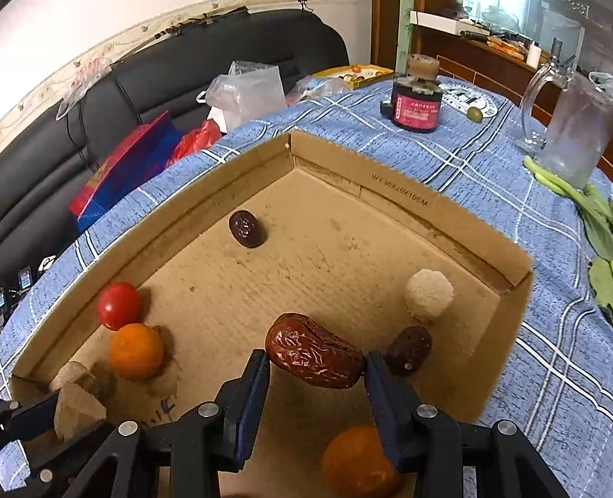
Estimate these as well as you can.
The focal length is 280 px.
In this photo, of the spot at (139, 304) and the spot at (286, 373), the more distant one is the spot at (139, 304).
The distance from the camera to the spot at (123, 289) is 14.5 centimeters.
Between the spot at (172, 372) and the spot at (179, 238), the one closer to the camera is the spot at (172, 372).
